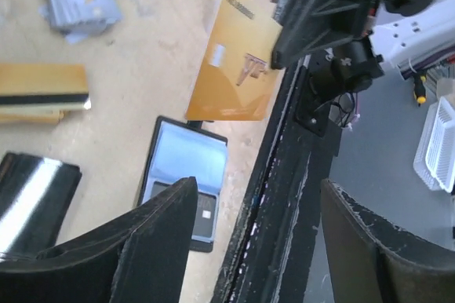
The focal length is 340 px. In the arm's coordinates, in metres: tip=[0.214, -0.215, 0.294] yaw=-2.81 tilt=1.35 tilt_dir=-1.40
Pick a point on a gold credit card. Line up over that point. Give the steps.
Gold credit card: pixel (236, 81)
Where the gripper would land: (111, 247)
Offset right in the image: about -0.012 m, after correcting for the viewing angle (in raw pixels, the point is right of the landing spot)
Offset up in the image: about 0.050 m
Image right, in the arm's axes = (cos(yaw), sin(yaw)) = (cos(-2.81), sin(-2.81)) = (-0.946, -0.326)
Image up, in the arm's axes = (-sin(yaw), cos(yaw)) = (0.326, -0.946)
Move = offset right * image right + offset up * image up = -0.012 * (-0.946, -0.326) + 0.050 * (0.326, -0.946) = (0.028, -0.043) m
New position = tip + move = (0.214, -0.215) + (0.028, -0.043) = (0.242, -0.258) m
Distance to move = sqrt(0.028^2 + (-0.043)^2) = 0.051 m
Lined up already (within 0.02 m)? 0.051 >= 0.02, so no
